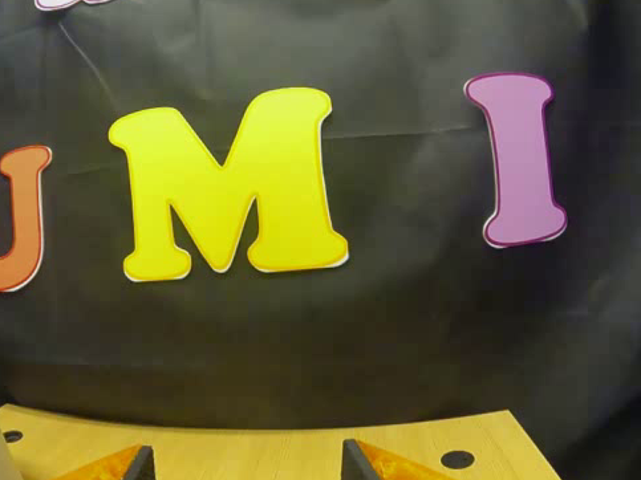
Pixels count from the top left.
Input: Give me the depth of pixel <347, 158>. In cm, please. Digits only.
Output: 63.9
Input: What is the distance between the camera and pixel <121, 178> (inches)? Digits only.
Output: 25.2
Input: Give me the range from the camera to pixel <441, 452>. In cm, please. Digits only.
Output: 62.0
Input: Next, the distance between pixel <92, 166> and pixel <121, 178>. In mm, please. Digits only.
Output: 64
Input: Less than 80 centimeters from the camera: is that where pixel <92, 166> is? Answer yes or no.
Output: Yes
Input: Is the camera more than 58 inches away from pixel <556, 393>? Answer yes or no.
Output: No
